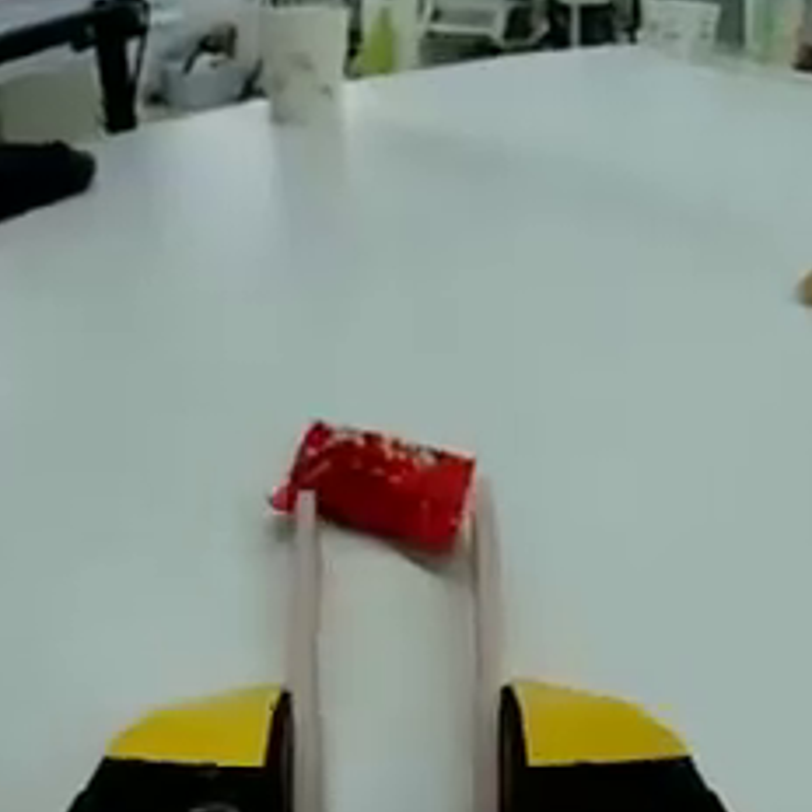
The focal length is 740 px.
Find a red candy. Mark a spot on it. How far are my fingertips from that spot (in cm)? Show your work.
Where the fingertips would meet: pixel (456, 646), depth: about 12.8 cm
Red candy: pixel (379, 484), depth: about 15.9 cm
Ahead = object depth - fingertip depth = 15.9 - 12.8 = 3.1 cm
Right of the fingertips: about -1.5 cm
Down from the fingertips: about -2.5 cm
Distance = sqrt(ahead^2 + right^2 + down^2) = sqrt(3.1^2 + (-1.5)^2 + (-2.5)^2) = 4.3 cm
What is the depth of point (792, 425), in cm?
19.3
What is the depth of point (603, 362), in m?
0.23
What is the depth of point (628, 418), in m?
0.20
